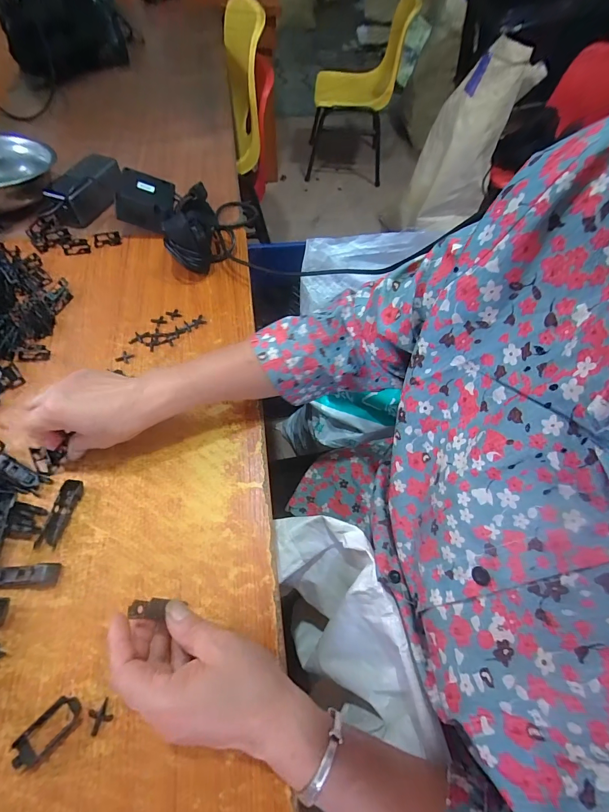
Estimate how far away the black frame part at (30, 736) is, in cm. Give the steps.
Endpoints: (12, 766), (80, 702)
True span: about 7.3 cm
Span in the image = sqrt((80 - 12)^2 + (766 - 702)^2) = 93 px
Focal length: about 360 px
Depth = focal length * true span / span in the image = 360 * 7.3 / 93 = 28.3 cm
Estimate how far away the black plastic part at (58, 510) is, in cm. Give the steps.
Endpoints: (73, 479), (39, 547)
True span: about 7.6 cm
Span in the image = sqrt((73 - 39)^2 + (547 - 479)^2) = 76 px
Depth = focal length * true span / span in the image = 360 * 7.6 / 76 = 36.0 cm
